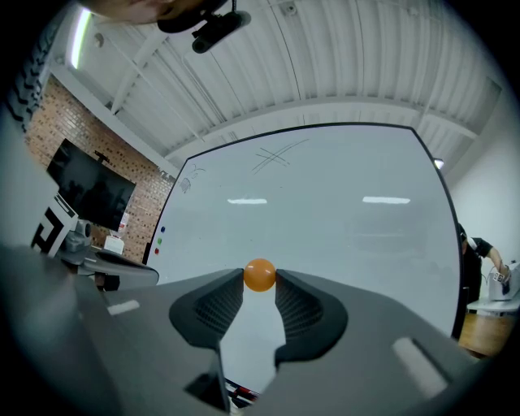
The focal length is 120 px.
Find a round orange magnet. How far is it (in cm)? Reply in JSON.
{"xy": [261, 275], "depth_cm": 9.2}
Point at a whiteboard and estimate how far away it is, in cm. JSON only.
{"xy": [326, 219], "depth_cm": 27.1}
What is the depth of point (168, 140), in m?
2.080
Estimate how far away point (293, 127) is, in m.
0.461
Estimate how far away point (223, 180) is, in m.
0.476
